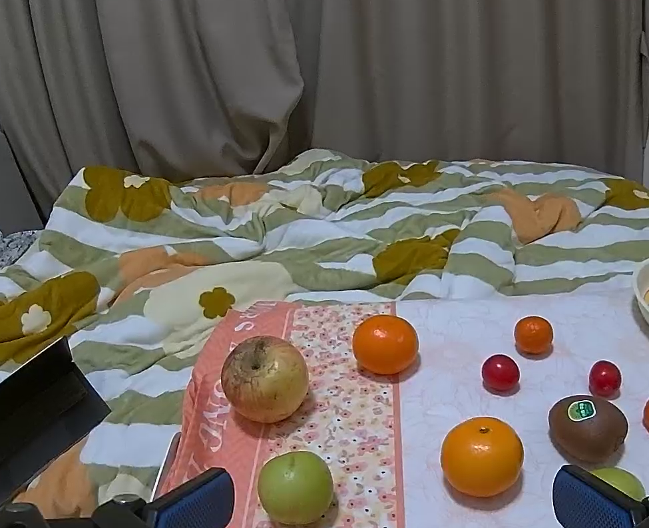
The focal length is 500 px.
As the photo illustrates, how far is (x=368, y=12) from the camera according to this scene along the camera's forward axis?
139.8 cm

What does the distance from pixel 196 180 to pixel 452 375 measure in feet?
4.227

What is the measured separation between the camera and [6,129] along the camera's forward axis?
4.735 feet

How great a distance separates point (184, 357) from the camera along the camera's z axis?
0.829m

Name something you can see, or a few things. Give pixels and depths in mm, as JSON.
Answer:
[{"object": "yellow-brown apple", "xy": [263, 379], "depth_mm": 379}, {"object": "smaller green apple", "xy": [295, 488], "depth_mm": 300}]

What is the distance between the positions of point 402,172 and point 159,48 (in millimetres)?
834

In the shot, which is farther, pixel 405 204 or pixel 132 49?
pixel 132 49

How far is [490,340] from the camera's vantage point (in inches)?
18.25

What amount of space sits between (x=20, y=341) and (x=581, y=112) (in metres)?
1.729

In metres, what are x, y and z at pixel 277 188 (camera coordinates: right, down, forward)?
(-0.126, -0.204, 1.323)

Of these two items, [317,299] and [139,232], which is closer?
[317,299]

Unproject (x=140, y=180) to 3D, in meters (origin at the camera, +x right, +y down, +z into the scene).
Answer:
(-0.473, -0.227, 1.218)

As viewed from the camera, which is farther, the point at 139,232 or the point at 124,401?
the point at 139,232

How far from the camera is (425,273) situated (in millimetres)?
856

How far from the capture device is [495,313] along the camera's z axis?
1.635 ft

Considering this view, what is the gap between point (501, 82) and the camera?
4.806ft

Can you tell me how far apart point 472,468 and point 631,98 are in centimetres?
151.2

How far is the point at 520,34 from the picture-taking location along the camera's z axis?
1370mm
